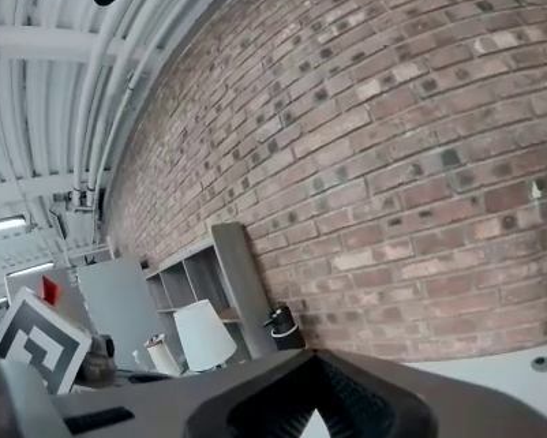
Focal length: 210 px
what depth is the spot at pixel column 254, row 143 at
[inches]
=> roughly 27.6 inches
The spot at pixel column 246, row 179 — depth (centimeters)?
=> roughly 74.0 centimeters
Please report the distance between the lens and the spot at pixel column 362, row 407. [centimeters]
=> roughly 5.3 centimeters
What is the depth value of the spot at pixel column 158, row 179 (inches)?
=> roughly 47.9 inches
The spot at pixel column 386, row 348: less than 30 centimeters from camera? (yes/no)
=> no
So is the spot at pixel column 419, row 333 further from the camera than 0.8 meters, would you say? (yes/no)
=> no
